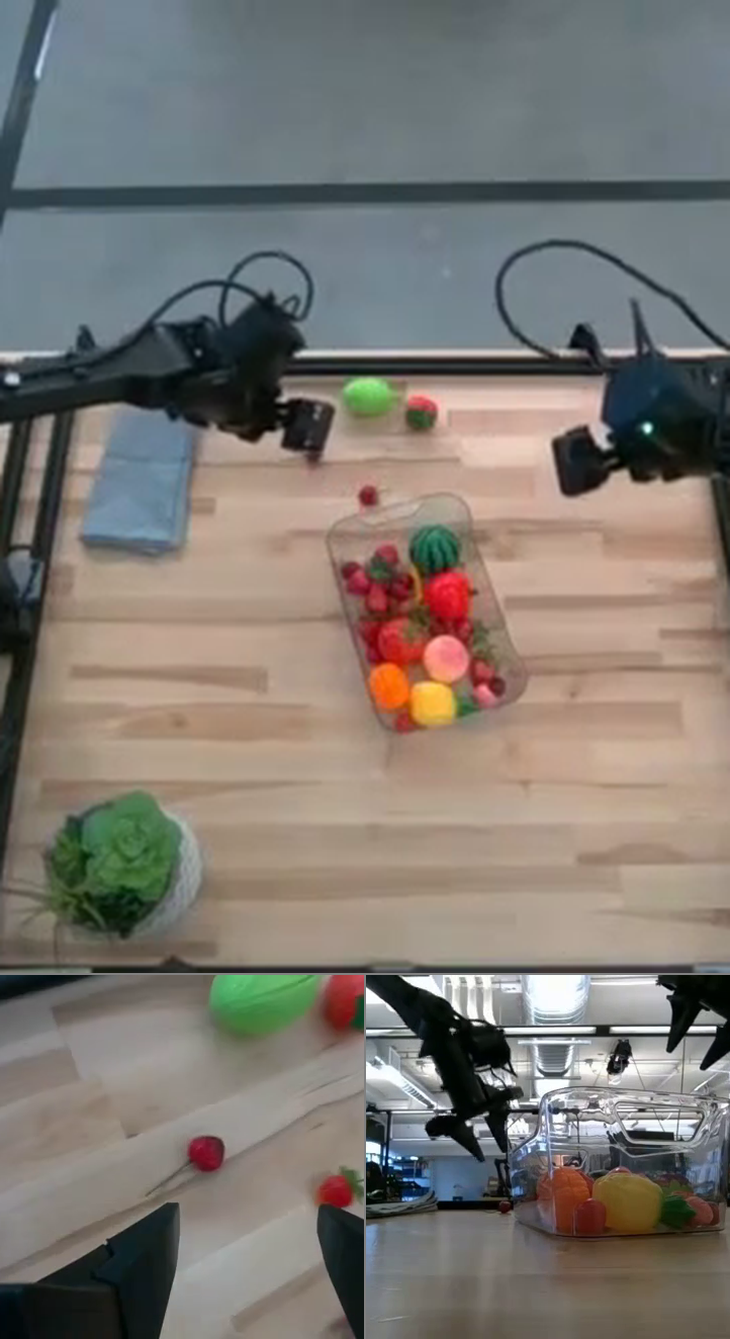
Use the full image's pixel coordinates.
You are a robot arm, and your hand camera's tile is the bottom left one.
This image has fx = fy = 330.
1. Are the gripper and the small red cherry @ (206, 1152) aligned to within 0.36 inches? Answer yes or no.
no
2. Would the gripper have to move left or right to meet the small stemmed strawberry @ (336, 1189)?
right
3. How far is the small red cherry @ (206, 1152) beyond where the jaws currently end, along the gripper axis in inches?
3.5
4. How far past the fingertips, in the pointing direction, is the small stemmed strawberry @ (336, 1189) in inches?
4.0
